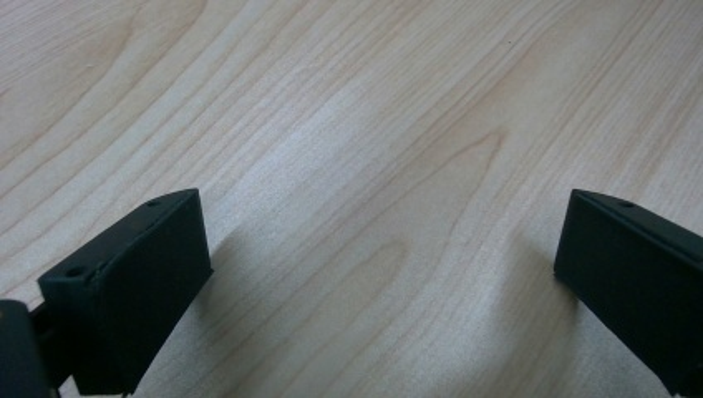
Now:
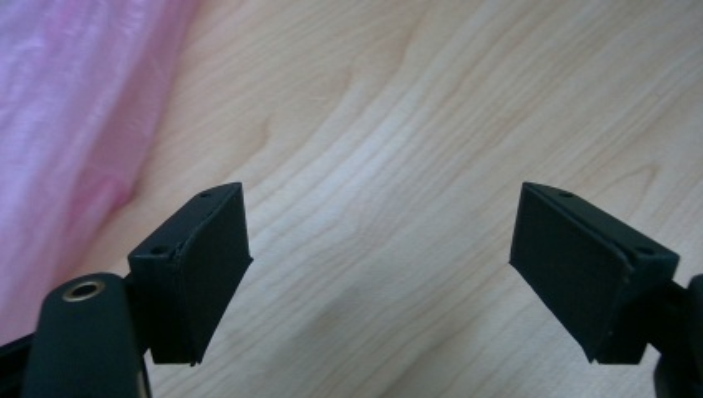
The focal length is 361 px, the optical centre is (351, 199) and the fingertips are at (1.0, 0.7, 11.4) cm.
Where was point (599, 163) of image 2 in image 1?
[437, 132]
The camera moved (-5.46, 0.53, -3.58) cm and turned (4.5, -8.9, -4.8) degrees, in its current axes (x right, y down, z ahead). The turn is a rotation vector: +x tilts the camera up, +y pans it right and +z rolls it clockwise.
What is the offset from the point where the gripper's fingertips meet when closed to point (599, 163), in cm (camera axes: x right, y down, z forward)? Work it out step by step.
Match in image 1: (437, 132)
Lens distortion: small
Without the rotation = (437, 132) rotated by (-4.5, 8.9, 4.8) degrees = (502, 168)
Shift in x = 502 - 599 = -97 px
Pixels from centre = 502 - 351 = 151 px
Depth = (focal length * move right - pixels from centre * move ahead) / shift = (361 * (-5.46) - 151 * (-3.58)) / (-97) = (-1971.06 - (-540.58)) / (-97) = -1430.48 / (-97) = 14.7 cm
Right of the camera = (x - centre x) * depth / focal length = (599 - 351) * 14.7 / 361 = 10.1 cm
Down from the camera = (y - centre y) * depth / focal length = (163 - 199) * 14.7 / 361 = -1.5 cm
Offset = (right, down, depth) - fingertips = (10.1, -1.5, 14.7) - (1.0, 0.7, 11.4) = (9.1, -2.2, 3.3) cm
Between the fingers? no
